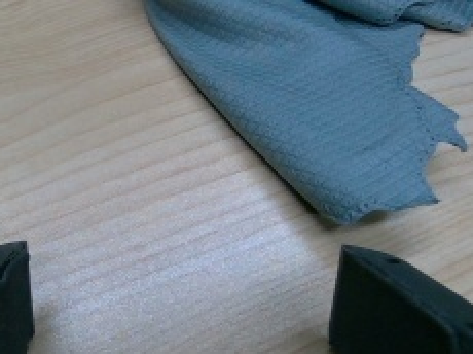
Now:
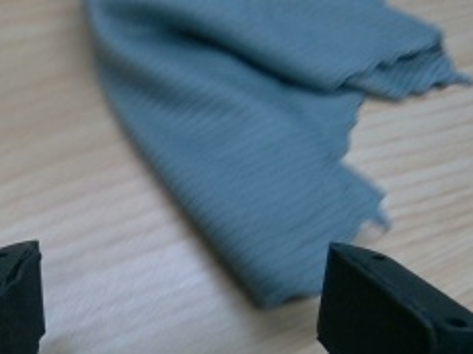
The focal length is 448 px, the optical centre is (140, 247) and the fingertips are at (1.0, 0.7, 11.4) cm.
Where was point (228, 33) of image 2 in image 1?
out of view
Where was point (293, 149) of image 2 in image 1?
[359, 74]
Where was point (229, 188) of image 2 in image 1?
[294, 115]
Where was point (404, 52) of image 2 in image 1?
out of view
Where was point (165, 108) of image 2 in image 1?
[222, 41]
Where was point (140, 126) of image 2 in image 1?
[197, 61]
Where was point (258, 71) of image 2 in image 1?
[313, 4]
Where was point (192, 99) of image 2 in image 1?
[249, 31]
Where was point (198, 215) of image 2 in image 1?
[263, 144]
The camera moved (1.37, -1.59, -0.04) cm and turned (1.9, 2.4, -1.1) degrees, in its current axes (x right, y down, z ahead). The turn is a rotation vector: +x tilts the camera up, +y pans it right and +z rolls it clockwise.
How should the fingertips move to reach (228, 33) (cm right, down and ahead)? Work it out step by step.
In image 1: out of view, so can't triangulate
Estimated depth ≈ 16.1 cm
Right of the camera = (x − centre x) × depth / focal length = (228 − 140) × 16.1 / 448 = 3.2 cm
Down from the camera = (y − centre y) × depth / focal length = (33 − 247) × 16.1 / 448 = -7.7 cm
From the fingertips = (right, down, depth) − fingertips = (3.2, -7.7, 16.1) − (1.0, 0.7, 11.4) = (2.2, -8.4, 4.7) cm
Between the fingers? no
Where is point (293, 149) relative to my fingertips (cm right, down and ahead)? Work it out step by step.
In image 1: (359, 74)
Lens distortion: small
With the camera's turn undone = (359, 74) rotated by (-1.9, -2.4, 1.1) degrees = (337, 98)
Parallax in y = 98 − 149 = -51 px
Pixels from centre = 98 − 247 = -149 px
Depth = (focal length × move down − pixels from centre × move ahead) / parallax = (448 × (-1.59) − (-149) × (-0.04)) / (-51) = (-712.32 − 5.96) / (-51) = -718.28 / (-51) = 14.1 cm
Right of the camera = (x − centre x) × depth / focal length = (293 − 140) × 14.1 / 448 = 4.8 cm
Down from the camera = (y − centre y) × depth / focal length = (149 − 247) × 14.1 / 448 = -3.1 cm
From the fingertips = (right, down, depth) − fingertips = (4.8, -3.1, 14.1) − (1.0, 0.7, 11.4) = (3.8, -3.8, 2.7) cm
Between the fingers? no
